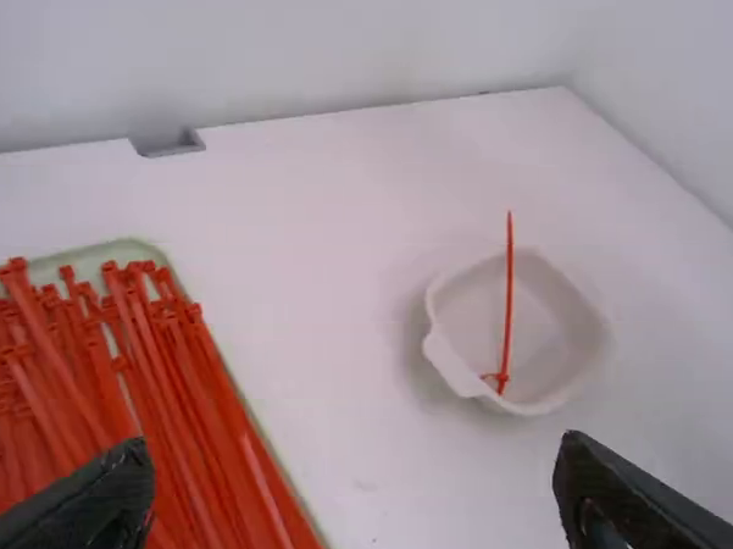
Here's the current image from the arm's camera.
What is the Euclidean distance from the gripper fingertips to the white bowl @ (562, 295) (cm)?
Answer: 45cm
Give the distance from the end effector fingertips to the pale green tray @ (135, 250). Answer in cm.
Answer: 33cm
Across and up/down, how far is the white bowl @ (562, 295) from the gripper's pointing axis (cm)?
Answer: right by 22cm, down by 15cm
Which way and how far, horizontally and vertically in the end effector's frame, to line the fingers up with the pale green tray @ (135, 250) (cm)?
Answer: left by 17cm, down by 7cm
